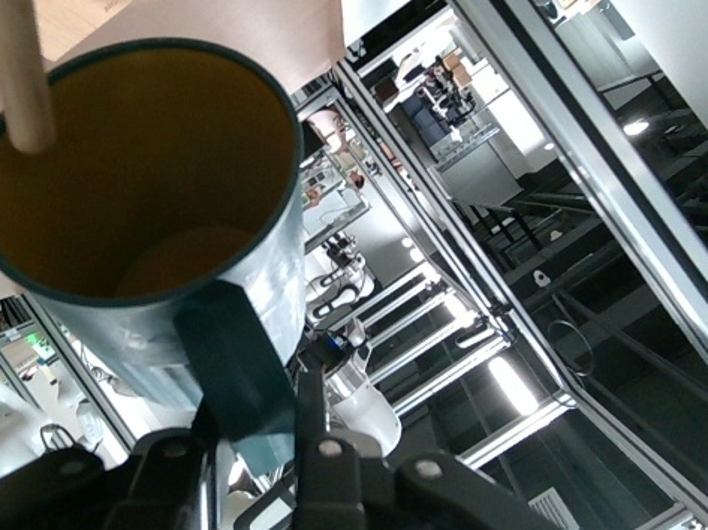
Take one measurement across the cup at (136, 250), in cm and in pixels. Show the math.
Real size ≈ 9.5 cm
Edges: (131, 43), (140, 394)
Apparent size = sqrt((140 - 131)^2 + (394 - 43)^2) = 351 px
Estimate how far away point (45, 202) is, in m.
0.161
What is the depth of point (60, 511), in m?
0.102
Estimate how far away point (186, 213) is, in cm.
20.9
